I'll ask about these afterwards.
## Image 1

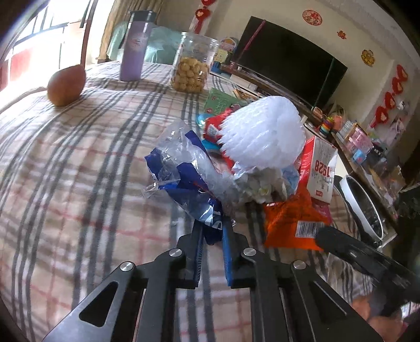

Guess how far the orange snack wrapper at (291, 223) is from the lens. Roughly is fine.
About 13 centimetres
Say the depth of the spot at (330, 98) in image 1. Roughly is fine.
About 125 centimetres
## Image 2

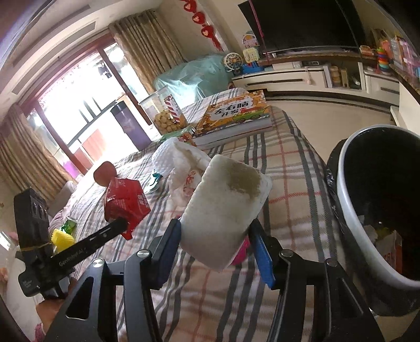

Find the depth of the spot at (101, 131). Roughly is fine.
About 272 centimetres
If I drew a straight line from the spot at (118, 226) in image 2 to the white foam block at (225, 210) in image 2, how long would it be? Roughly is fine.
About 14 centimetres
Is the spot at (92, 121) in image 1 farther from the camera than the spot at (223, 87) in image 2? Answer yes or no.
No
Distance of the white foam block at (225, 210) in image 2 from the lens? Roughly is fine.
About 11 centimetres
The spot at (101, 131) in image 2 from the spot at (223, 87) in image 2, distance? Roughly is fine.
About 269 centimetres
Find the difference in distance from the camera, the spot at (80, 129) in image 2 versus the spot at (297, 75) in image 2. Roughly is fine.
About 126 centimetres
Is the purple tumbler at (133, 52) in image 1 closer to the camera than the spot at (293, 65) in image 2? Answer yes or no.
Yes
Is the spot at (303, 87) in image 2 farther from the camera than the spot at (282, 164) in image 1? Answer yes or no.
Yes
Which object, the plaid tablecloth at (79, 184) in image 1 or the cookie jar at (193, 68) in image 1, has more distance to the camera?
The cookie jar
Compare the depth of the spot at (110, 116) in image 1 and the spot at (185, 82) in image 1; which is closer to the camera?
The spot at (110, 116) in image 1
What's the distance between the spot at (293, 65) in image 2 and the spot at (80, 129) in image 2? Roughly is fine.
About 374 centimetres
